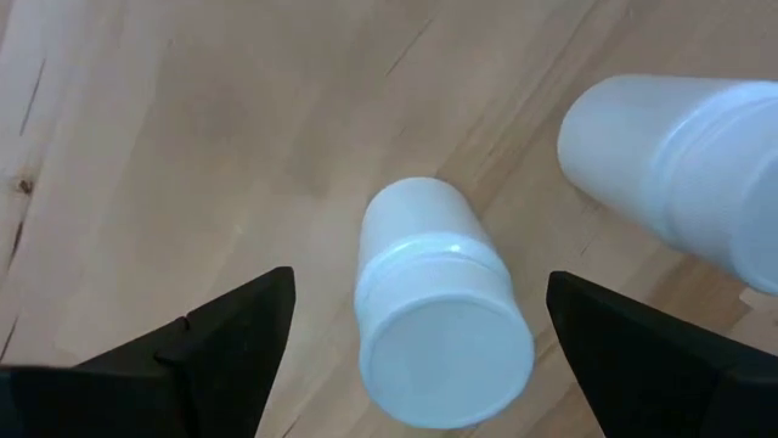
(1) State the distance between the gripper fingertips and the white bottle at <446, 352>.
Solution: 3.5 cm
